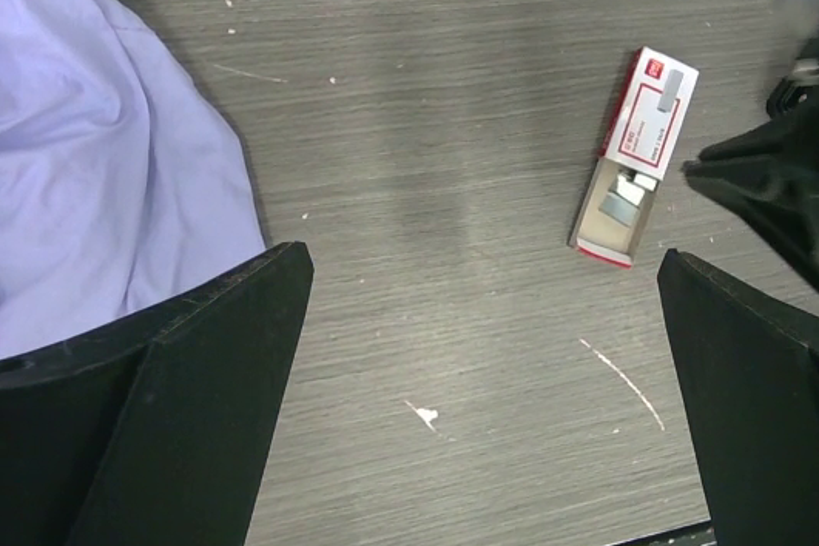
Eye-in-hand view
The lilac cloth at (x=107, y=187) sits 20.9 centimeters from the gripper's fingertips.
